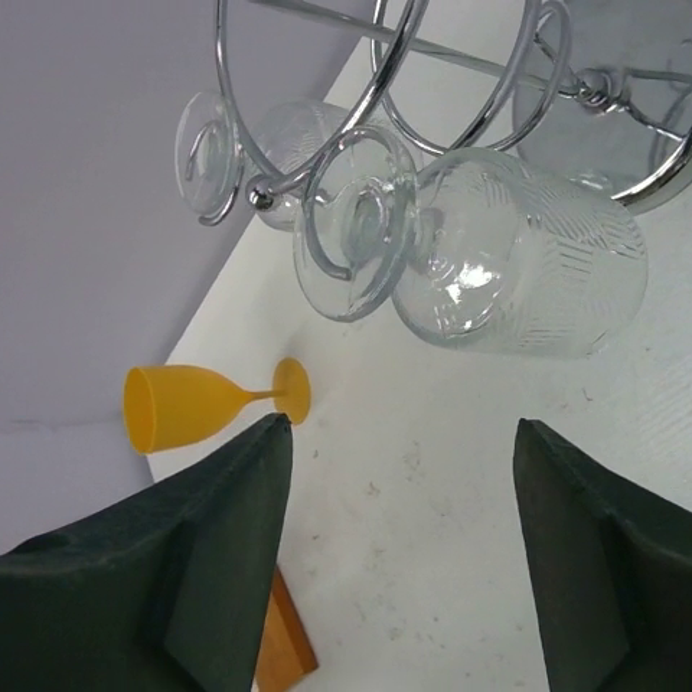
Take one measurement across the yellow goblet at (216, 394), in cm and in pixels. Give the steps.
Physical span: about 18.5 cm
Edge pixels: (124, 413), (308, 377)
Span in pixels = sqrt((308 - 124)^2 + (413 - 377)^2) = 187 px
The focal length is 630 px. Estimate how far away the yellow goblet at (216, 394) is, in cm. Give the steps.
Distance = focal length * physical span / span in pixels = 630 * 18.5 / 187 = 62.3 cm
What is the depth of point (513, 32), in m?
0.45
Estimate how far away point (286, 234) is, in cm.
68.5
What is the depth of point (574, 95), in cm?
37.9
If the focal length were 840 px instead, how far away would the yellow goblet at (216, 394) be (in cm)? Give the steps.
Distance = focal length * physical span / span in pixels = 840 * 18.5 / 187 = 83.1 cm
